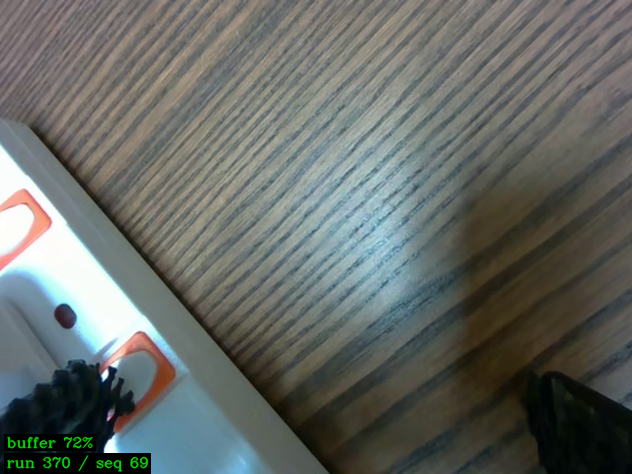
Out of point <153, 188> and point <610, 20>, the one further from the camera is point <153, 188>.
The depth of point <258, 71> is 122 millimeters.
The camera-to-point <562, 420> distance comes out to 84 millimeters.
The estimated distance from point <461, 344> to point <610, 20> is 83 millimeters.
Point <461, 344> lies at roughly 105 millimeters from the camera.
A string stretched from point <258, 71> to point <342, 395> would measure 93 millimeters.
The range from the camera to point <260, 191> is 121 millimeters.
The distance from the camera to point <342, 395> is 114 millimeters.
